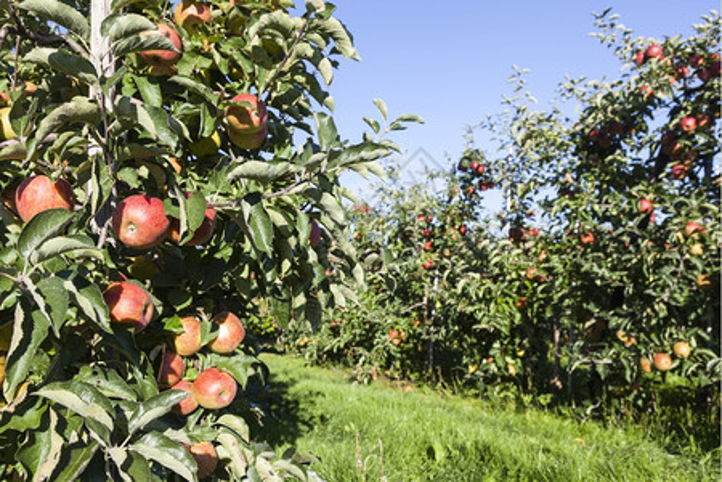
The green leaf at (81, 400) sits 81.0 centimeters from the camera.
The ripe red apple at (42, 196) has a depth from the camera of 93.9 centimeters.
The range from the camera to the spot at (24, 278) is 76.9 centimeters.
